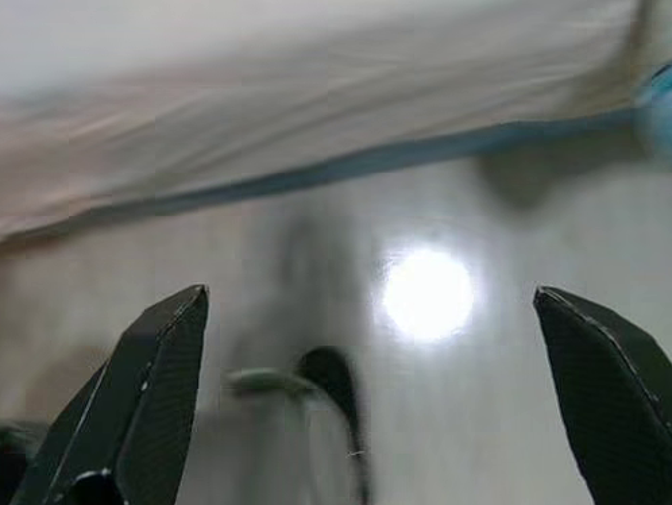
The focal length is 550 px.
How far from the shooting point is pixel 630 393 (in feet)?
0.264

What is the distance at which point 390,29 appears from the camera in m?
0.257

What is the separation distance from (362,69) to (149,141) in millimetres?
149

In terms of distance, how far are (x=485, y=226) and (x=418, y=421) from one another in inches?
8.99

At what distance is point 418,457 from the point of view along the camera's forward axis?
60.5 centimetres

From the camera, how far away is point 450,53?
0.285 meters

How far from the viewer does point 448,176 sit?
625 millimetres

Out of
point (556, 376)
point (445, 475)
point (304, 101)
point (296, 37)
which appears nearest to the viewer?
point (556, 376)

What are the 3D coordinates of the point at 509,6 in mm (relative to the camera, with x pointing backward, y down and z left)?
(-253, -116, -81)

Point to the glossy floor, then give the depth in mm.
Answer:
(490,442), 600 mm

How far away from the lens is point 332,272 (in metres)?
0.642

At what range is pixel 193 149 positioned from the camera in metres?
0.360

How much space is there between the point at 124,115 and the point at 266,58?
9.4 centimetres

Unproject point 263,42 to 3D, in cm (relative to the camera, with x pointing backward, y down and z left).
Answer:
(-26.0, -10.1, 3.5)

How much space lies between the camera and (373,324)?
0.623m

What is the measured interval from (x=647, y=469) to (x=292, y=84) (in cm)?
26.1

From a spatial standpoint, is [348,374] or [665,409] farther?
[348,374]

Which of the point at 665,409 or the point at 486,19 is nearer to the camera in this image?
the point at 665,409
